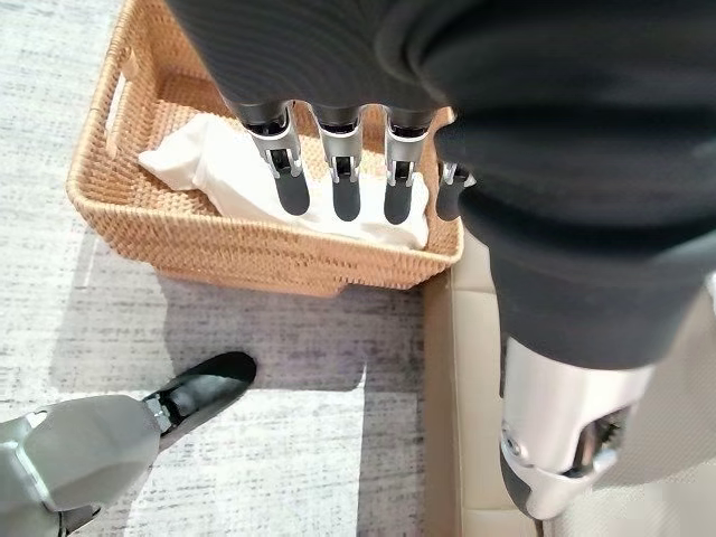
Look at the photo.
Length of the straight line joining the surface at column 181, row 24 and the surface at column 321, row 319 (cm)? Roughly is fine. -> About 48 centimetres
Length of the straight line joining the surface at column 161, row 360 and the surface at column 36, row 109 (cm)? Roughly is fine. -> About 42 centimetres
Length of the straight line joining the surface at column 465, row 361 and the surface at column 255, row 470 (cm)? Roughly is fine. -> About 31 centimetres
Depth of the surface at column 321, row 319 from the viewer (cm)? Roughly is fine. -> About 54 centimetres
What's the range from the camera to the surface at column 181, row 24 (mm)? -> About 69 millimetres
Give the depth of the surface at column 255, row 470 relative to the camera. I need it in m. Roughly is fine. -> About 0.46 metres
